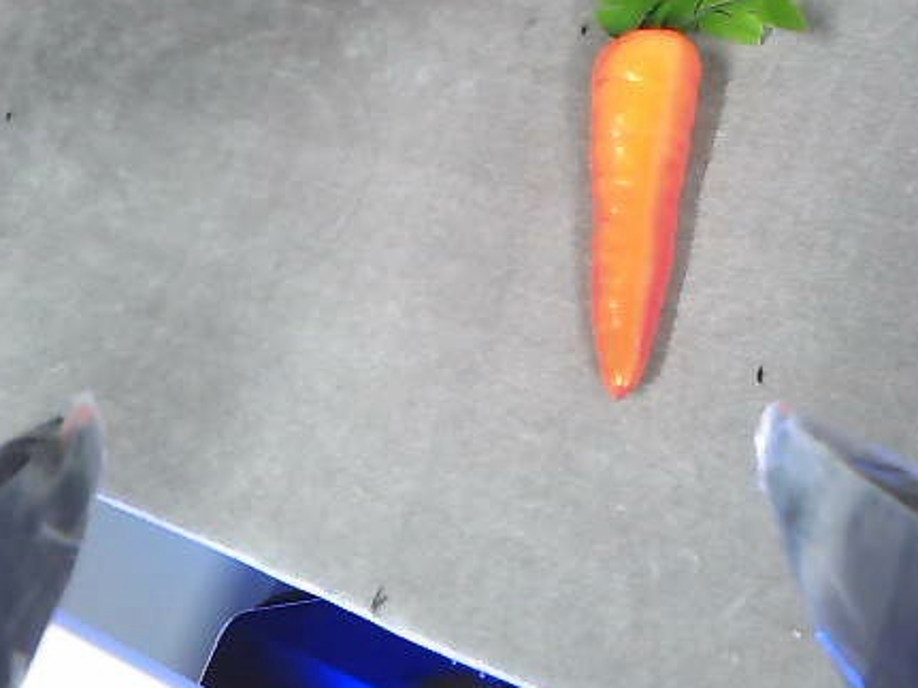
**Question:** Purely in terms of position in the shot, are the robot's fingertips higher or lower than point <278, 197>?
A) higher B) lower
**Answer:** B

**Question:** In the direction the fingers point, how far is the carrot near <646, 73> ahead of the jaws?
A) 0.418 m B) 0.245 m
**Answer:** B

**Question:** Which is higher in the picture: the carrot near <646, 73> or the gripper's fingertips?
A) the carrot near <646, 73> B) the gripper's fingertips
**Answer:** A

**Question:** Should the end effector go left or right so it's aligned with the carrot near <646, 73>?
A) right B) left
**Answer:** A

